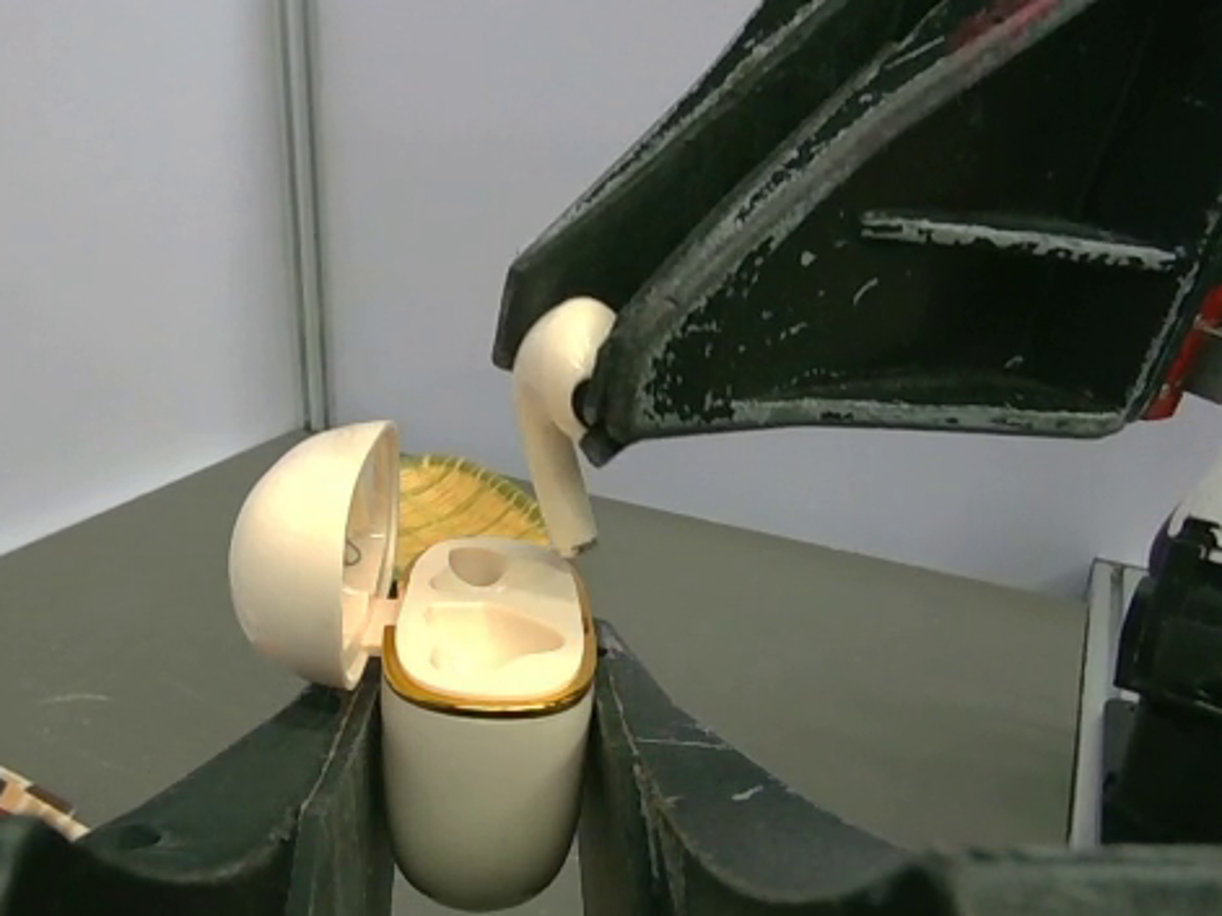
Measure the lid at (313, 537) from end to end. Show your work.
True size ≈ 2.9 cm
Opposite edges: (300, 672), (324, 432)
Apparent size = √((324 - 300)² + (672 - 432)²) = 241 px
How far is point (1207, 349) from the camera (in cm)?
13.7
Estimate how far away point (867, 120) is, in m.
0.11
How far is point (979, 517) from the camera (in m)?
0.78
